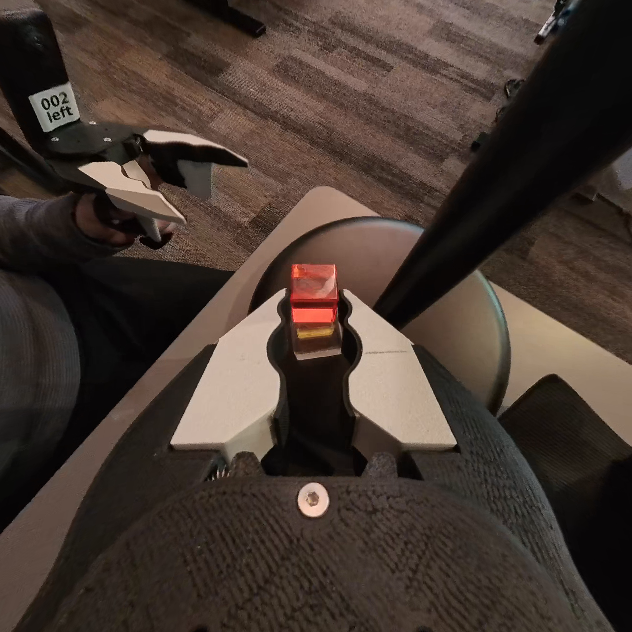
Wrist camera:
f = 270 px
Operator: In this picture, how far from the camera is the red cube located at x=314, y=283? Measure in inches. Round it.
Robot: 5 in
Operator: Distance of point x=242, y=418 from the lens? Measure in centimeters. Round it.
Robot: 7 cm
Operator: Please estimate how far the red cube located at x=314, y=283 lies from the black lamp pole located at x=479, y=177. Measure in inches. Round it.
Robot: 3 in
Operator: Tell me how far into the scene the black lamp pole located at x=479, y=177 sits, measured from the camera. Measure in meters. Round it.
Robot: 0.08 m
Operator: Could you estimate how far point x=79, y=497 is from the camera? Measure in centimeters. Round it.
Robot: 22 cm
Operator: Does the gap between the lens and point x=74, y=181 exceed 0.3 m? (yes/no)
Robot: No
